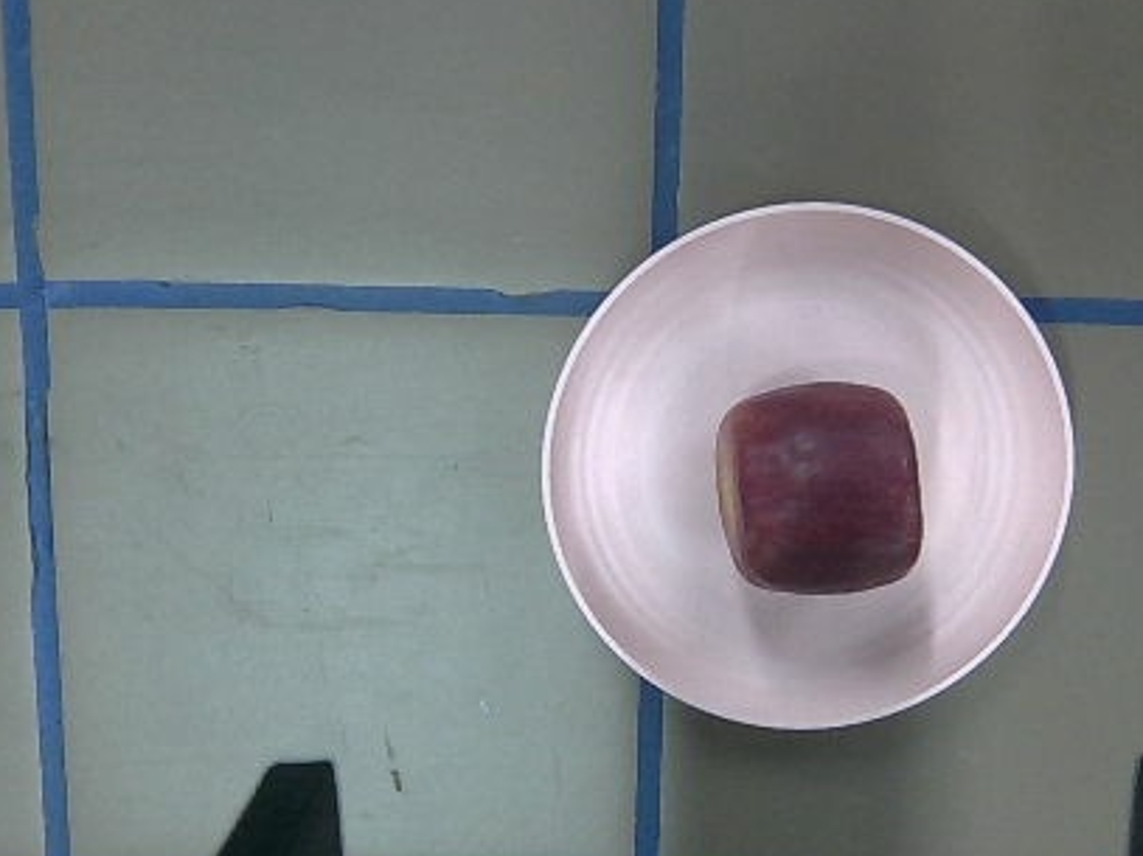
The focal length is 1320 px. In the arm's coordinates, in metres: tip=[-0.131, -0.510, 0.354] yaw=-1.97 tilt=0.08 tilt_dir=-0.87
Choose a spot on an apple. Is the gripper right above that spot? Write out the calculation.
Apple: pixel (818, 475)
Going straight down, the gripper lands at: (656, 453)
Gap right in the image ≈ 0.051 m
Gap up in the image ≈ 0.001 m
Image right, in the arm's axes = (cos(yaw), sin(yaw)) = (cos(-1.97), sin(-1.97)) = (-0.389, -0.921)
Image up, in the arm's axes = (-sin(yaw), cos(yaw)) = (0.921, -0.389)
Move = gap right * image right + gap up * image up = 0.051 * (-0.389, -0.921) + 0.001 * (0.921, -0.389) = (-0.019, -0.047) m
Goal = tip + move = (-0.131, -0.510) + (-0.019, -0.047) = (-0.150, -0.557) m
Length of the move = sqrt((-0.019)^2 + (-0.047)^2) = 0.051 m
Lined up (within 0.02 m)? 0.051 >= 0.02, so no
